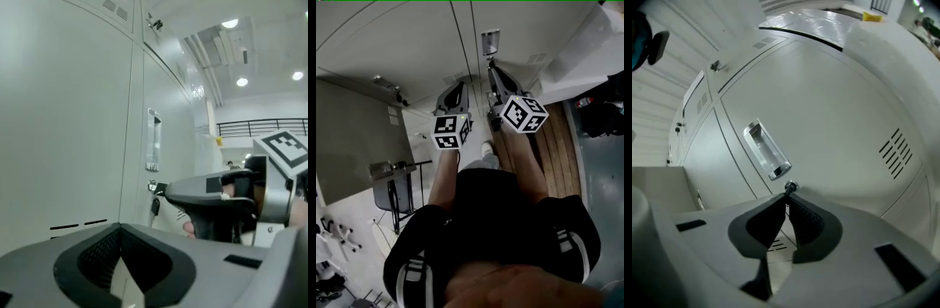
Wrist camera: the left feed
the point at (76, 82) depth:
9.7cm
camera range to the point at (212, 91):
535.1cm
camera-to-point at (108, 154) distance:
12.6cm
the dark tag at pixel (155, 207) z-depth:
20.2cm
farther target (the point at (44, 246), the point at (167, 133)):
the point at (167, 133)
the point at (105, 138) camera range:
12.4cm
